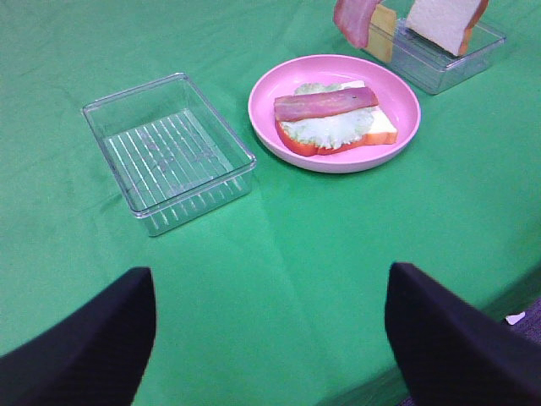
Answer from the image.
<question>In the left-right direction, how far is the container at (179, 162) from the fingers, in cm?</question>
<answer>10.1 cm to the left.</answer>
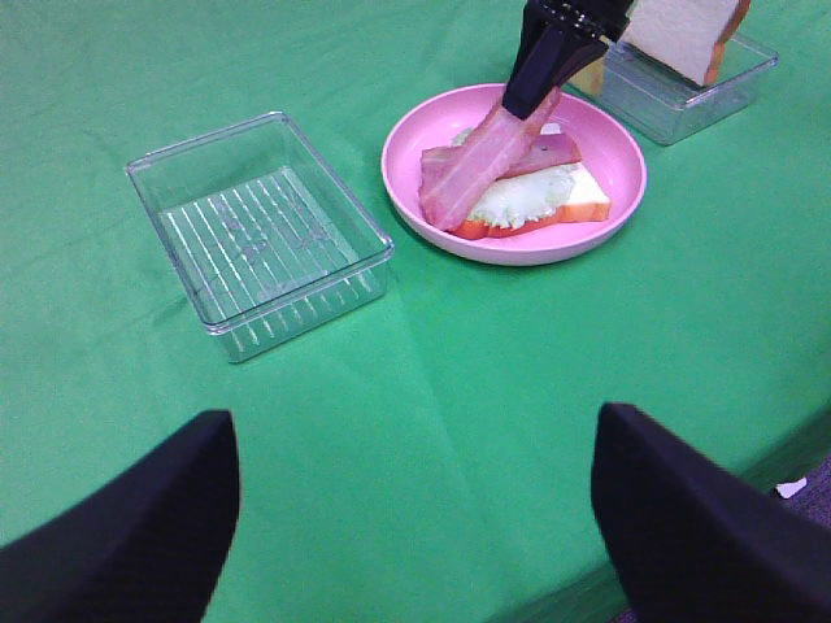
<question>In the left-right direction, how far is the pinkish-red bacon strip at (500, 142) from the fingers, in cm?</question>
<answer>7.0 cm to the right.</answer>
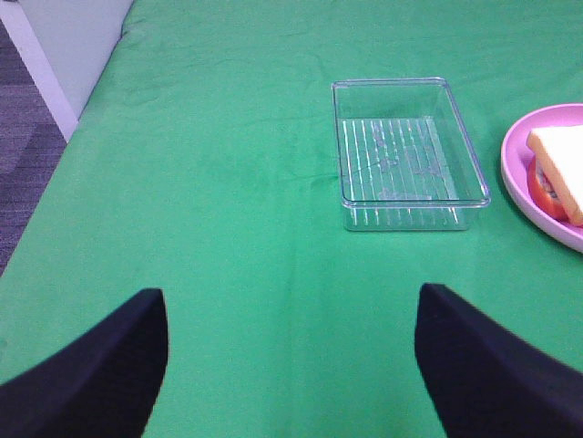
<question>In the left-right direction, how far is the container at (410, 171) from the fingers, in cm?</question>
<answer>13.8 cm to the right.</answer>
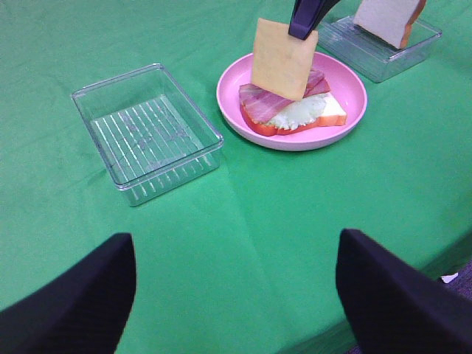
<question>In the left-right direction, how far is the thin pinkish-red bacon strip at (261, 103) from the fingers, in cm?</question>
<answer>4.3 cm to the right.</answer>
